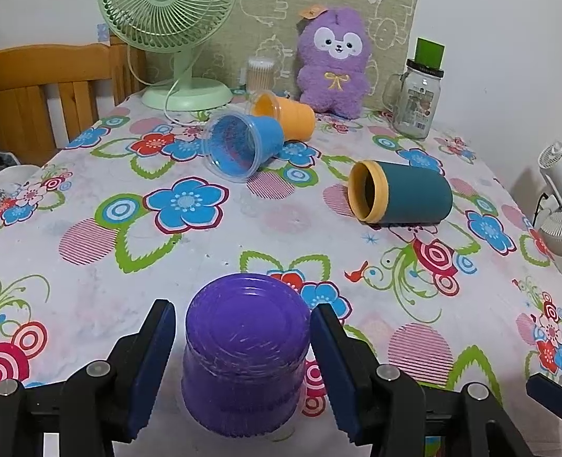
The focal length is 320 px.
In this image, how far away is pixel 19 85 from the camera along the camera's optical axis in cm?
56.6

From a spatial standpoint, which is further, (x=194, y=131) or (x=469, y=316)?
(x=194, y=131)

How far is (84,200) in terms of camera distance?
0.292m

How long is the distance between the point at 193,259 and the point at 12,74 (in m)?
0.797

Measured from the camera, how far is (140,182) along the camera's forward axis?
0.330 m

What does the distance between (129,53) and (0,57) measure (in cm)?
42.1

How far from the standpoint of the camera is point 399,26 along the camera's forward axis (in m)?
0.547

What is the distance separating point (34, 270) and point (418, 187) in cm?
36.7

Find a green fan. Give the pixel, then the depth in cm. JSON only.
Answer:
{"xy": [170, 5], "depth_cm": 36.3}

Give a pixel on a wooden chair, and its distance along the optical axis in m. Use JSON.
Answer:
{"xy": [38, 96], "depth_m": 0.602}

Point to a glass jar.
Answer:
[418, 102]

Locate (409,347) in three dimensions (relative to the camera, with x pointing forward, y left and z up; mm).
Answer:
(217, -98, -87)

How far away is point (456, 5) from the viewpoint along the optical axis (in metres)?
0.497

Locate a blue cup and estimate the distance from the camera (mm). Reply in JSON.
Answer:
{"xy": [243, 145], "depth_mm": 374}

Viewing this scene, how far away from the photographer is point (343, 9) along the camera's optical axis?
0.523m

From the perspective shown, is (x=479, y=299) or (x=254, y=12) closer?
(x=479, y=299)

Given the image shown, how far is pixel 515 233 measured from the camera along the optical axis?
0.365 meters

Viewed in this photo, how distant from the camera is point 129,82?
592mm

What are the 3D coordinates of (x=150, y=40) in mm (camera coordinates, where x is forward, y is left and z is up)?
(412, 196, 296)

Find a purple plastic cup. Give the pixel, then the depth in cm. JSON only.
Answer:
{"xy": [245, 357], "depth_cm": 12.1}

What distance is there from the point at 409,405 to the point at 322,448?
122mm

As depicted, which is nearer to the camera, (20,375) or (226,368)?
(226,368)

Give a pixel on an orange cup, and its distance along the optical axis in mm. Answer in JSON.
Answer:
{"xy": [285, 115], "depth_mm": 399}
